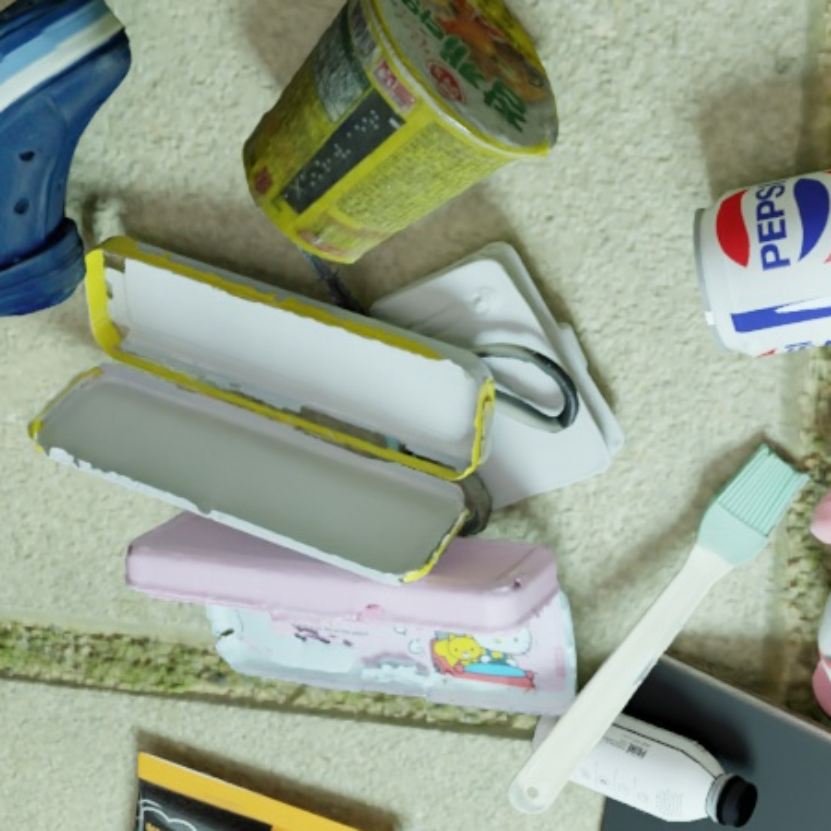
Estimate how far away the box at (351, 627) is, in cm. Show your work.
Opposite edges: (125, 576), (573, 636)
Physical size across the view ≈ 21.7 cm
Size in the image = sqrt((573 - 125)^2 + (636 - 576)^2) = 452 px
Focal length ≈ 1690 px
Depth = focal length * physical size / size in the image = 1690 * 21.7 / 452 = 81.1 cm
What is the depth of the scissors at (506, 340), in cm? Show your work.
Opposite edges: (444, 268), (548, 493)
Physical size across the view ≈ 11.3 cm
Size in the image = sqrt((548 - 444)^2 + (493 - 268)^2) = 248 px
Depth = focal length * physical size / size in the image = 1690 * 11.3 / 248 = 77.0 cm
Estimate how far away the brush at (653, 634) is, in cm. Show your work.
Opposite edges: (791, 463), (511, 802)
Physical size across the view ≈ 21.1 cm
Size in the image = sqrt((791 - 511)^2 + (802 - 463)^2) = 440 px
Depth = focal length * physical size / size in the image = 1690 * 21.1 / 440 = 81.0 cm
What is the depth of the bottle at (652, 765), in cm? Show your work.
Opposite edges: (594, 747), (754, 811)
Physical size across the view ≈ 8.6 cm
Size in the image = sqrt((754 - 594)^2 + (811 - 747)^2) = 172 px
Depth = focal length * physical size / size in the image = 1690 * 8.6 / 172 = 84.5 cm
